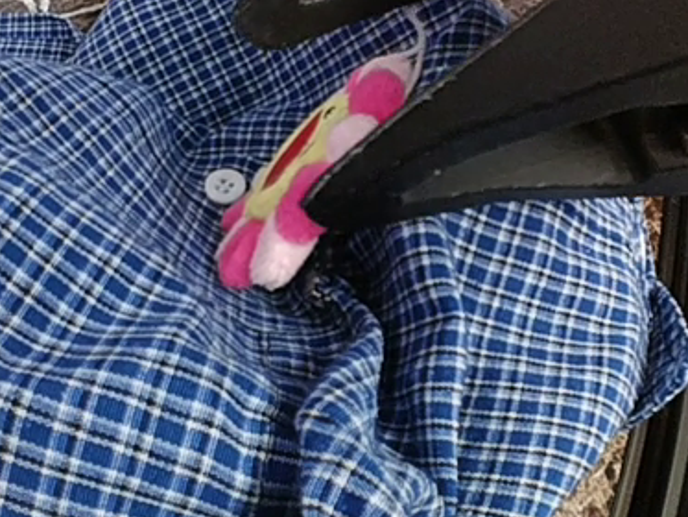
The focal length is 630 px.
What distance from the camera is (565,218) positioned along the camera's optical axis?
13.3cm

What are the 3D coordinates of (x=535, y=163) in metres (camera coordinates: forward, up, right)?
(0.112, 0.017, 0.035)

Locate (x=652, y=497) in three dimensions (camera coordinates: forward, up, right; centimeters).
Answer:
(24.7, -10.8, 13.7)

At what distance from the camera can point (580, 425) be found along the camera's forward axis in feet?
0.388

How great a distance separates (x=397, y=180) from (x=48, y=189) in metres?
0.065

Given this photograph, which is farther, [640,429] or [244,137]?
[640,429]

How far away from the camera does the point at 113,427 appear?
0.286ft

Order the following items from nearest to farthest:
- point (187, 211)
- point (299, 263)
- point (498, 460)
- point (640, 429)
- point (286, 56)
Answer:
point (498, 460) < point (299, 263) < point (187, 211) < point (286, 56) < point (640, 429)

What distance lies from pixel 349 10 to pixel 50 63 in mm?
80

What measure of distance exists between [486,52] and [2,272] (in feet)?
0.277

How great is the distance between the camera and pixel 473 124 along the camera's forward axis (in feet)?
0.296

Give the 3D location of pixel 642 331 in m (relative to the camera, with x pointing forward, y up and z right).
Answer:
(0.133, -0.017, 0.068)

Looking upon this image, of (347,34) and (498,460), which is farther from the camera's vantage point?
(347,34)

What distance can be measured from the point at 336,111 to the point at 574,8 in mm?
73

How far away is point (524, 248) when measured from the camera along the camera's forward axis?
0.130 m

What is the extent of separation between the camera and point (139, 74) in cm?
20.2

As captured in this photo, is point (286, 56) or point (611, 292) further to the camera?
point (286, 56)

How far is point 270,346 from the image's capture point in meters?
0.127

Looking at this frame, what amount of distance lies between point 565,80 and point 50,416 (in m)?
0.087

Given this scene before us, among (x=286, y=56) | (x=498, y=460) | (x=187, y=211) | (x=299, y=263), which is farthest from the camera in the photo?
(x=286, y=56)

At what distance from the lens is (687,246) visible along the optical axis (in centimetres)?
32.3

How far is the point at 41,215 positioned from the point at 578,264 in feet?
0.356

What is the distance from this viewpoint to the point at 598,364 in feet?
0.405
